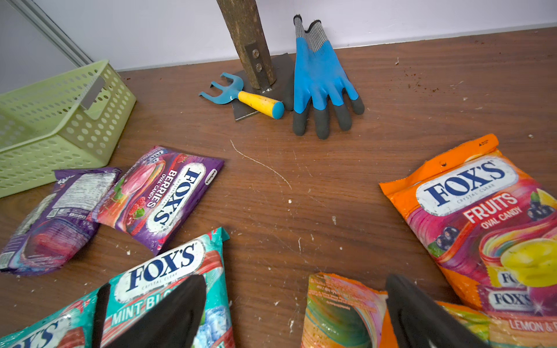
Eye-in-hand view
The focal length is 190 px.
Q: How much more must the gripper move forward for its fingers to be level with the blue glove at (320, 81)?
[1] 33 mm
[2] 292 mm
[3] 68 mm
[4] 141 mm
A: 2
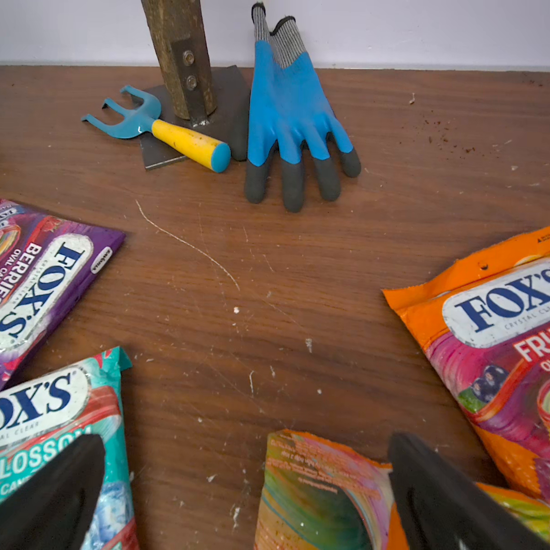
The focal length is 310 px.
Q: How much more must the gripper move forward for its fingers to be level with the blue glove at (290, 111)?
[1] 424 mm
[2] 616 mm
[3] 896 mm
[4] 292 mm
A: 4
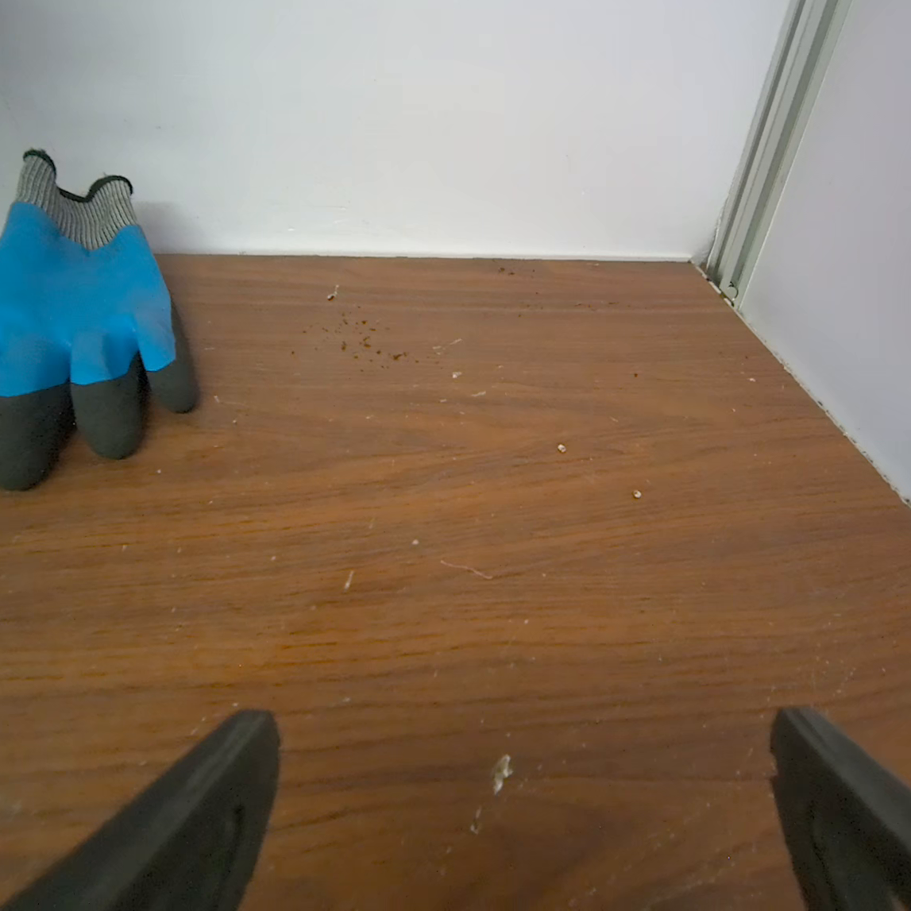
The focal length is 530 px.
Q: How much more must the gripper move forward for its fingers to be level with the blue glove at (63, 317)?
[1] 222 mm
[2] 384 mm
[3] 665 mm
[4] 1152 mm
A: 1
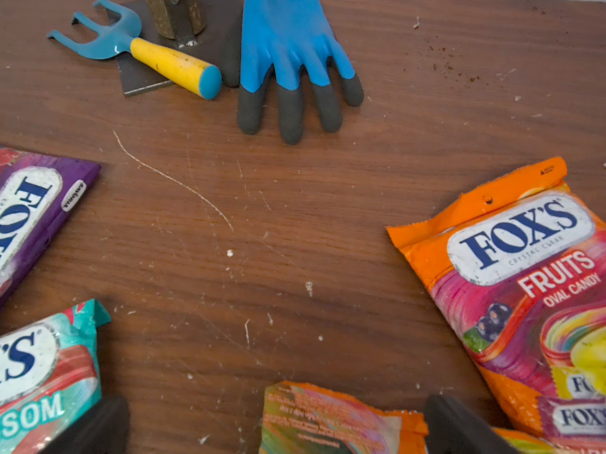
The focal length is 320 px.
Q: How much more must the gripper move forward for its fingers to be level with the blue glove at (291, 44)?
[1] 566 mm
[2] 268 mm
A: 2
